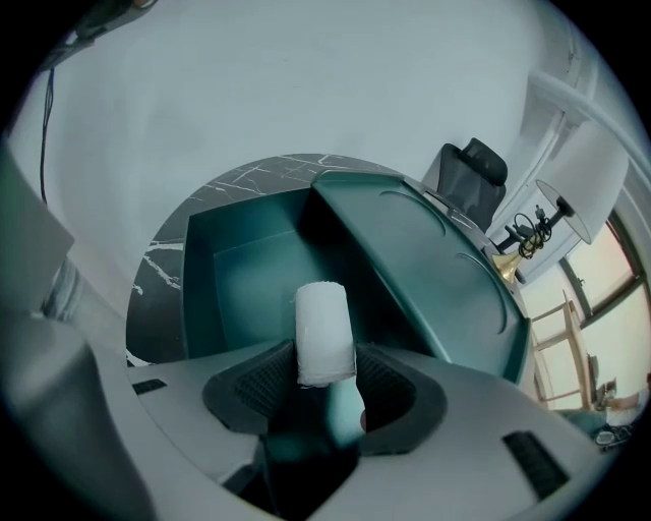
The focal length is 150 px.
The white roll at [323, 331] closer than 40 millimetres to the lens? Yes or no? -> no
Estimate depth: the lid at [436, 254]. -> approximately 116 millimetres
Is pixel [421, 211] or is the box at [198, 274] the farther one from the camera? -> pixel [421, 211]
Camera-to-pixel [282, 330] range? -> approximately 119 millimetres
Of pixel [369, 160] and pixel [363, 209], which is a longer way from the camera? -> pixel [369, 160]
